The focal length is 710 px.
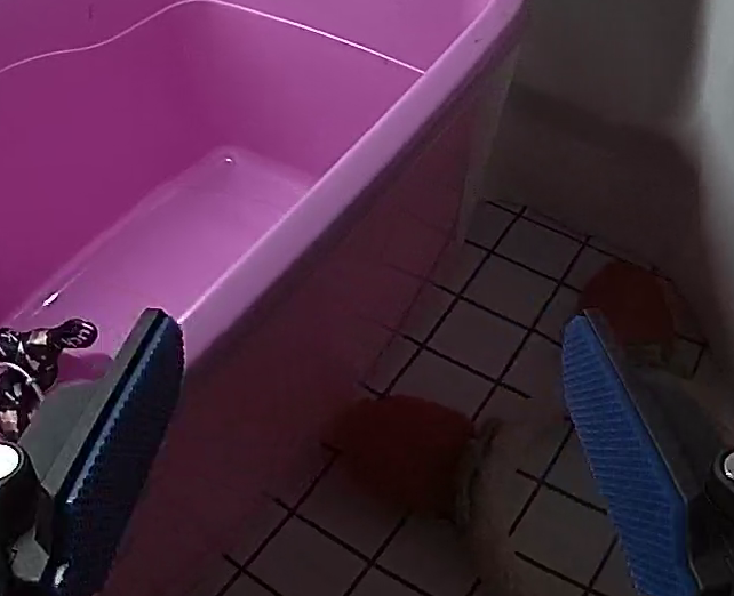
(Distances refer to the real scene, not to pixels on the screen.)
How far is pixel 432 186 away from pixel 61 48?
223 mm

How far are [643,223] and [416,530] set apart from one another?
22.3 centimetres

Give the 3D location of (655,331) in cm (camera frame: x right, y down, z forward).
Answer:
(15.4, 2.3, 36.0)

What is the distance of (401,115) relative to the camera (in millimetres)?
227

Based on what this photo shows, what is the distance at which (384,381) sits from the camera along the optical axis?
1.285 feet

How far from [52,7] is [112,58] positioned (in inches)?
2.21

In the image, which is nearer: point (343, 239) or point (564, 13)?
point (343, 239)

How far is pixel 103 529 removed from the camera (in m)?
0.084

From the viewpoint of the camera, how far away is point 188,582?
0.325 m

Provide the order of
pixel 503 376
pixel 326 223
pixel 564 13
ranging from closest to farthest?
pixel 326 223 < pixel 564 13 < pixel 503 376

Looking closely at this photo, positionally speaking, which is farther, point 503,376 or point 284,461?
point 503,376

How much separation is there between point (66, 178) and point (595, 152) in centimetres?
31.9

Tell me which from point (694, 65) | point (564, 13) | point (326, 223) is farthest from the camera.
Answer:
point (564, 13)

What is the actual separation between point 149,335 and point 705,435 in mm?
84

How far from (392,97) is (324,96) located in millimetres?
50

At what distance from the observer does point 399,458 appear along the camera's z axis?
336 millimetres

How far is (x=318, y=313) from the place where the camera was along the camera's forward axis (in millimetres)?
261

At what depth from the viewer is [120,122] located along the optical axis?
41.1cm

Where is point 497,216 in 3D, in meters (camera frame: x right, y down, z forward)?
(0.086, -0.053, 0.458)

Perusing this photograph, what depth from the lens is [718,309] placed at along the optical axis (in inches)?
13.48

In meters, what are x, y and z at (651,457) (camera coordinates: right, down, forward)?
(0.036, 0.022, 0.085)

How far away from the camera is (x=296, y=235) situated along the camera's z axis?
0.201m

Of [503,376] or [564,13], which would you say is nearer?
[564,13]
